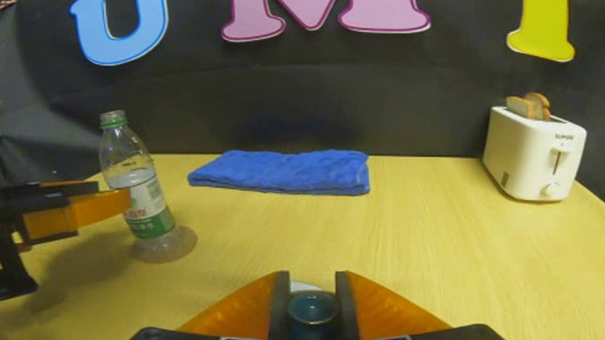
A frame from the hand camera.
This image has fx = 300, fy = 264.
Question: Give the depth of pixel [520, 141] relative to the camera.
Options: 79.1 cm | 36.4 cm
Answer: 36.4 cm

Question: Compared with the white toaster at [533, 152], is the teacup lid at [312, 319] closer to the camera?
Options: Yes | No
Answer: Yes

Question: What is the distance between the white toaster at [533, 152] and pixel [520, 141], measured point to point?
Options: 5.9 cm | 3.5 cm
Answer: 3.5 cm

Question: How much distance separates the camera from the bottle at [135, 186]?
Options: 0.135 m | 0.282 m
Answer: 0.282 m

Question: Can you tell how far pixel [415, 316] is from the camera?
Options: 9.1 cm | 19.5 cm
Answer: 9.1 cm

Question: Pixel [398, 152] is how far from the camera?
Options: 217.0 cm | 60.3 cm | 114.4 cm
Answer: 60.3 cm

